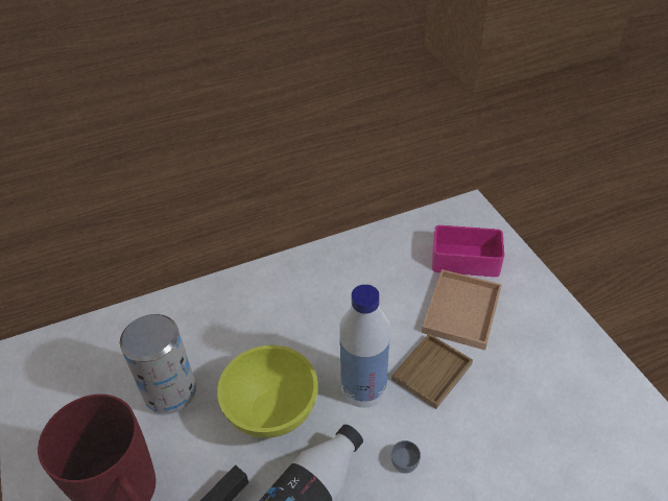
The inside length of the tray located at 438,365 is 78mm.
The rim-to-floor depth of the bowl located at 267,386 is 50mm.
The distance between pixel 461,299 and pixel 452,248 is 98mm.
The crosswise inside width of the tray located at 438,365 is 62mm.
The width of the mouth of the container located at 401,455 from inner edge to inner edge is 31mm.
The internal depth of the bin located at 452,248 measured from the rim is 36mm.
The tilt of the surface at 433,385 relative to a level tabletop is 0°.
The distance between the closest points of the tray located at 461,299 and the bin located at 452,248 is 6mm.
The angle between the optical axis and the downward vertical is 44°.
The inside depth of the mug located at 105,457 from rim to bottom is 115mm.
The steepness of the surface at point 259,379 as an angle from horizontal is 46°.
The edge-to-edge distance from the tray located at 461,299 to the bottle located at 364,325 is 88mm.
